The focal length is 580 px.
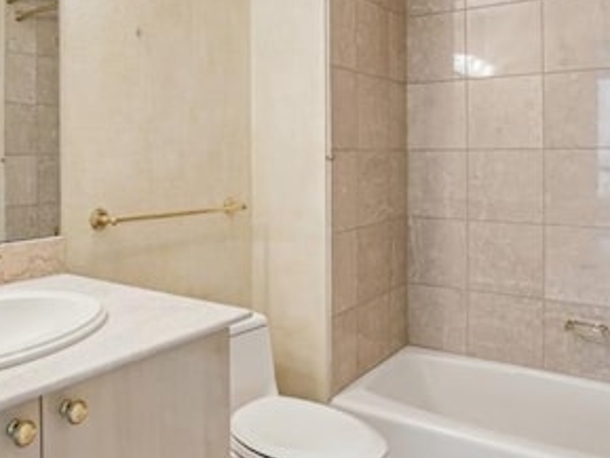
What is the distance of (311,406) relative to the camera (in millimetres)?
1886

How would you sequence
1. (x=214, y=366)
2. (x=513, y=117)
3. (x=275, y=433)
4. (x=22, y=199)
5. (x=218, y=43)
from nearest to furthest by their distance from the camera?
(x=214, y=366) → (x=22, y=199) → (x=275, y=433) → (x=218, y=43) → (x=513, y=117)

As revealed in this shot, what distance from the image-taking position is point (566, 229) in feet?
7.82

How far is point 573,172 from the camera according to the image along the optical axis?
7.69 feet

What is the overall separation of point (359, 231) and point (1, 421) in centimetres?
167

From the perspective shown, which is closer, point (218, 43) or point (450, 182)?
point (218, 43)

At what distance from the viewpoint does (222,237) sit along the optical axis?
2.11 m

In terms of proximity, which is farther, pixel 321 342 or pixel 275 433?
pixel 321 342

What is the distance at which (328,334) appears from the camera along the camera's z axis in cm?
216

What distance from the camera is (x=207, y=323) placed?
1.10m

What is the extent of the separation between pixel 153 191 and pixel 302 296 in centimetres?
72

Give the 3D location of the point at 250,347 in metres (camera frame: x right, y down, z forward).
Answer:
(-0.19, 0.37, 1.90)

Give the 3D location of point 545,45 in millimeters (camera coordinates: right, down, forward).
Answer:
(935, -734, 2331)

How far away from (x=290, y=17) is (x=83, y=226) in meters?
1.09

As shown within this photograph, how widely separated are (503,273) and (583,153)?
0.57 metres

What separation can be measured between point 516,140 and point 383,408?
46.7 inches

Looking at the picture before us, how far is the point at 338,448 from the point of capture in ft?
5.37

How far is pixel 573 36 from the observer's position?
7.49 feet

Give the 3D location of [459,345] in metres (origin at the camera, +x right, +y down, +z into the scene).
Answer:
(0.64, 0.48, 2.65)

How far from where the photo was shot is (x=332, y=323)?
2.17 metres

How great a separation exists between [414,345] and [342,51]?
1.37 meters

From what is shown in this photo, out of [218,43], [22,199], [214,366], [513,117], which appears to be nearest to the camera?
[214,366]
